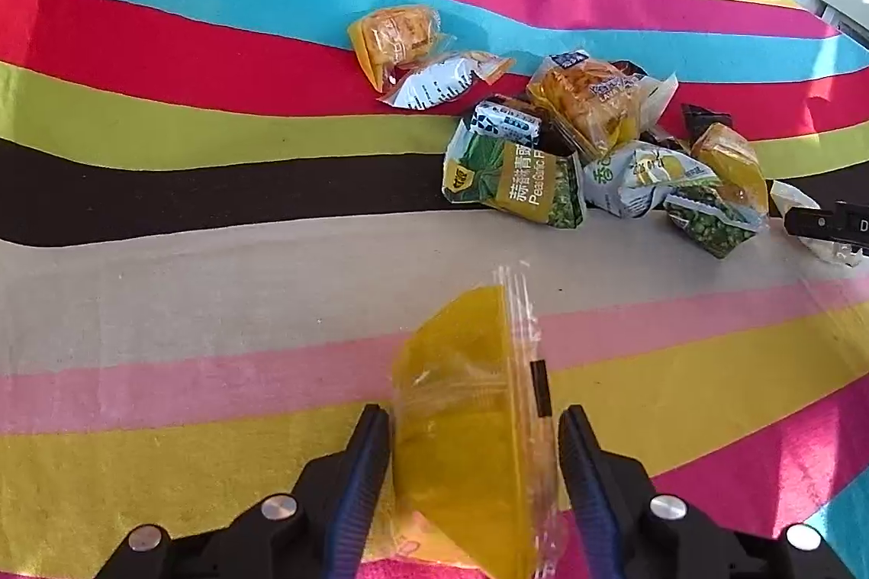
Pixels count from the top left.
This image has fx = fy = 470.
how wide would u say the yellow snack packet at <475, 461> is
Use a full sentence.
Measured across, the yellow snack packet at <475, 461> comes to 0.037 m.
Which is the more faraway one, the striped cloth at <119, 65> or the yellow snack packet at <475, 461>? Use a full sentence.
Of the striped cloth at <119, 65> and the yellow snack packet at <475, 461>, the one farther from the camera is the striped cloth.
